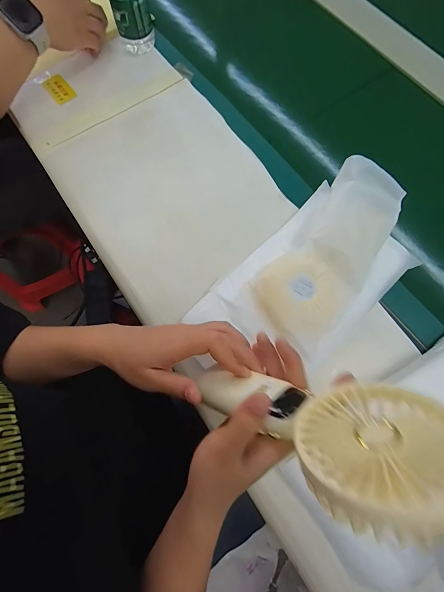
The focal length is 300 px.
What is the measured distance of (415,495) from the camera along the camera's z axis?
5.14 inches

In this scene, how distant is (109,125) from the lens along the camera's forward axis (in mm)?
472

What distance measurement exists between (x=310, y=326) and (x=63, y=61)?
23.97 inches

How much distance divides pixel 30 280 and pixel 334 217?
40.07 inches

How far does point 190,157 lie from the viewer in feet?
1.555

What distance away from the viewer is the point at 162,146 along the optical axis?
1.540ft

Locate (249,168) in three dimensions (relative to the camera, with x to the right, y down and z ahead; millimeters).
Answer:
(42, -198, 462)

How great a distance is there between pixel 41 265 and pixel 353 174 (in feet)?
3.346

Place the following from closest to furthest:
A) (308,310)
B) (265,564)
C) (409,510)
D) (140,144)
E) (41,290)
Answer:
(409,510), (308,310), (140,144), (265,564), (41,290)

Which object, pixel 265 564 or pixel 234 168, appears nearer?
pixel 234 168

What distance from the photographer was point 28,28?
39.6 centimetres

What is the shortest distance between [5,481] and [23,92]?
57.6 centimetres

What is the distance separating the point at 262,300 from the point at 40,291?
964 millimetres

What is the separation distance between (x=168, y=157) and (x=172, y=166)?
0.015m

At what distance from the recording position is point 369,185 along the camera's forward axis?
33.7 cm

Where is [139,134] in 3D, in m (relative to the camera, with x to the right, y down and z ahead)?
(-0.130, -0.253, 0.468)

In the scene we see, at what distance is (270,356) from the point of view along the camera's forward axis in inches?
10.15

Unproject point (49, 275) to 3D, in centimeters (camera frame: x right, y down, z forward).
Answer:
(-59.2, -7.0, 101.9)

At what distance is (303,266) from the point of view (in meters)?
0.338

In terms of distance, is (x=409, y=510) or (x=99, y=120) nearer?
(x=409, y=510)

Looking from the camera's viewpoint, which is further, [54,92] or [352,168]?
[54,92]

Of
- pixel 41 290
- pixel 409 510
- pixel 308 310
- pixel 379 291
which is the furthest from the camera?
pixel 41 290

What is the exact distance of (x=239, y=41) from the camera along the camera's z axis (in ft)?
2.927
